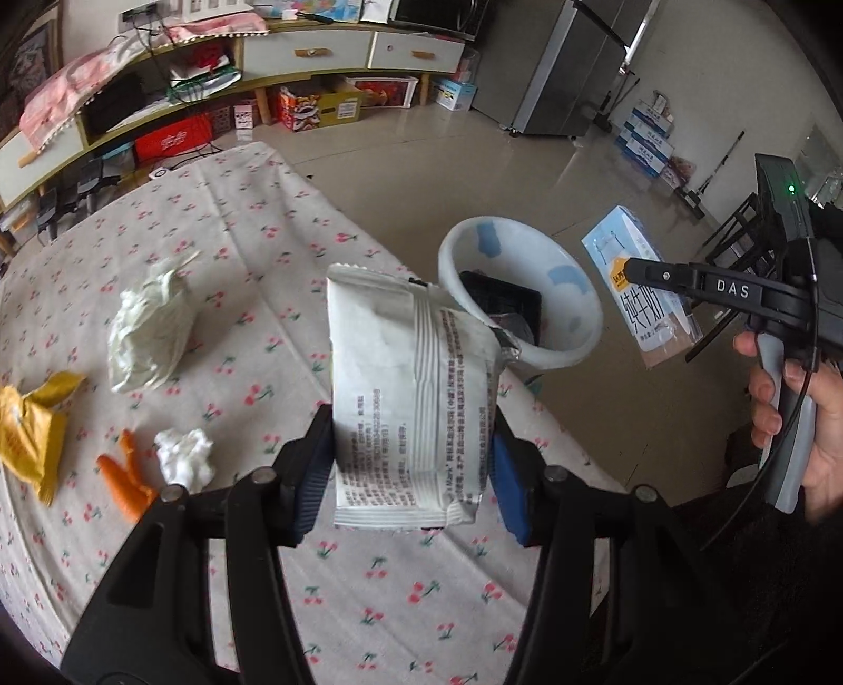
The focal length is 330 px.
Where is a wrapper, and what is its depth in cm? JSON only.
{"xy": [411, 400], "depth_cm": 9.6}
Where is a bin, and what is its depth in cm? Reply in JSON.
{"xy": [527, 274], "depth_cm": 39.5}
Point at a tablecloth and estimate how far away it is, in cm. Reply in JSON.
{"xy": [253, 253], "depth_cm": 23.1}
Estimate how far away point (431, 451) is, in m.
0.095
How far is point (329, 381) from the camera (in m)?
0.194
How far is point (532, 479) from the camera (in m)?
0.071
